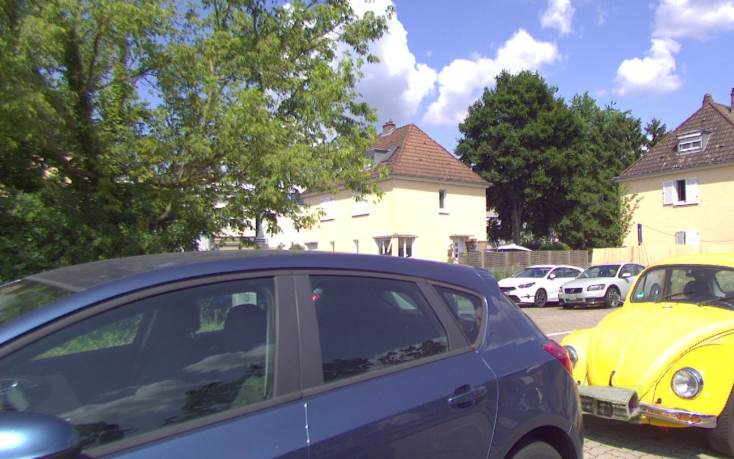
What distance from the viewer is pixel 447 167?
118 feet

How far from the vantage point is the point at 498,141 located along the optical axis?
37.5 metres

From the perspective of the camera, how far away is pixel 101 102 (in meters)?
12.8

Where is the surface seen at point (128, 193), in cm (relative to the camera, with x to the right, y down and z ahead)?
(-502, -72, 1253)

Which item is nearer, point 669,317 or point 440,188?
point 669,317

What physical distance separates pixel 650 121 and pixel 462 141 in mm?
21634

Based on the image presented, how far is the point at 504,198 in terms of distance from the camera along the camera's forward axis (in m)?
38.0

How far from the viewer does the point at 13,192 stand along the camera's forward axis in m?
9.58

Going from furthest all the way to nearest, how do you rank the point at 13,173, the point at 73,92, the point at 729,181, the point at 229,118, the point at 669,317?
1. the point at 729,181
2. the point at 13,173
3. the point at 229,118
4. the point at 73,92
5. the point at 669,317

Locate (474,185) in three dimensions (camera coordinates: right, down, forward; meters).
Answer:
(7.06, -2.77, 36.20)

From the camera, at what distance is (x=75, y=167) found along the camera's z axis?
10.5 metres

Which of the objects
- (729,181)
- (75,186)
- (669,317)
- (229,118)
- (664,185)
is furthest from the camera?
(664,185)

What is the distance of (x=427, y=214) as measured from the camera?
34.0m

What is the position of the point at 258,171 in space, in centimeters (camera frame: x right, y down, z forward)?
(-176, -92, 958)

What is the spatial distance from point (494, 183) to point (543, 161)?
12.1 ft

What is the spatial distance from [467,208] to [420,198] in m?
3.88

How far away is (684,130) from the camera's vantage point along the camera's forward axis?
107 feet

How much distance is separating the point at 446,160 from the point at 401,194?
5.26 metres

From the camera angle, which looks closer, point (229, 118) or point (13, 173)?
point (229, 118)

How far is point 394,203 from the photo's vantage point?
107 feet

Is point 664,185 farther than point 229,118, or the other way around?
point 664,185

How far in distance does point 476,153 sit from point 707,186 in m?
15.3

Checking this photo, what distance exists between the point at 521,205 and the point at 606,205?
12.6m
